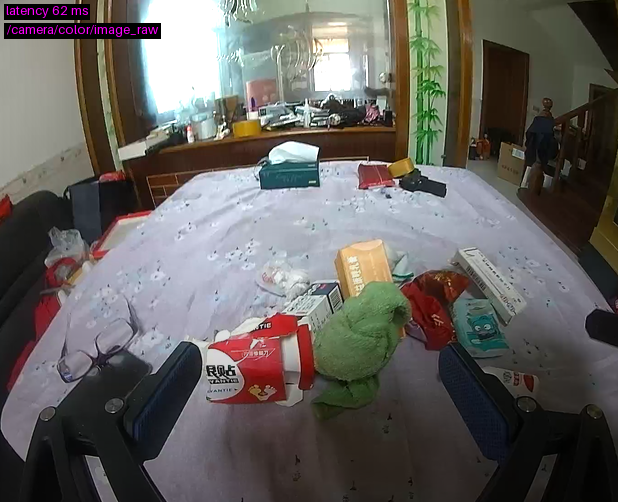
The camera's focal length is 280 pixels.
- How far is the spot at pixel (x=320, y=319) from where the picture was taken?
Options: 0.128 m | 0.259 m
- 0.259 m
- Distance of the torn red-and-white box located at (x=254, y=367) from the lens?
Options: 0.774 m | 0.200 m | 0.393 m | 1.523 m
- 0.200 m
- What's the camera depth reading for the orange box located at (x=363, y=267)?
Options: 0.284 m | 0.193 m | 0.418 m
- 0.284 m
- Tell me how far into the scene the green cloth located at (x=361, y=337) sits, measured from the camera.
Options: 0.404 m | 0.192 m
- 0.192 m
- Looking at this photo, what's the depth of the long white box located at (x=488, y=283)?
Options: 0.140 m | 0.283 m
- 0.283 m
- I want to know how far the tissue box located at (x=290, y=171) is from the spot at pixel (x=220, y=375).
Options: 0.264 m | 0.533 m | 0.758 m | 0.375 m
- 0.533 m
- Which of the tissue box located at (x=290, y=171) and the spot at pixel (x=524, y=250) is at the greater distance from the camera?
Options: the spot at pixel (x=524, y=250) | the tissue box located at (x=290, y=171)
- the tissue box located at (x=290, y=171)
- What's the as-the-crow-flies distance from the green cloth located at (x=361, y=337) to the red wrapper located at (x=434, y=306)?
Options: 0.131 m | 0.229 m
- 0.131 m
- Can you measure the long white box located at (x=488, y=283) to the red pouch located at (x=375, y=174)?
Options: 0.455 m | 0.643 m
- 0.455 m
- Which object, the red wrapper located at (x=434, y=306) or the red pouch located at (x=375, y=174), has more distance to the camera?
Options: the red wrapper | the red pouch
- the red pouch
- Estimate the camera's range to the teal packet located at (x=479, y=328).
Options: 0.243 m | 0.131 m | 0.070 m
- 0.243 m
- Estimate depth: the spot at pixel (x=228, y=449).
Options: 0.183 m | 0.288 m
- 0.183 m
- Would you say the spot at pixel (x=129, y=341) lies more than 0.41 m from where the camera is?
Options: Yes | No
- No
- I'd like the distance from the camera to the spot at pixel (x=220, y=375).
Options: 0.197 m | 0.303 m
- 0.197 m
